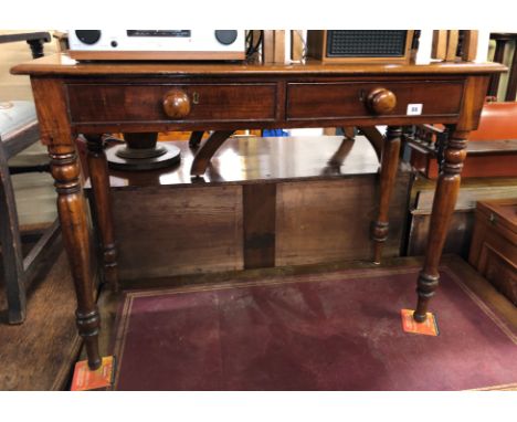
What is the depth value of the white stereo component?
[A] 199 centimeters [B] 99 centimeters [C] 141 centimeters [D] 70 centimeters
C
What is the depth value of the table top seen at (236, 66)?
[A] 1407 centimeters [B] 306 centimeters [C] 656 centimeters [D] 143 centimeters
D
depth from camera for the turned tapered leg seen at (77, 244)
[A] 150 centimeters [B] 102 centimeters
A
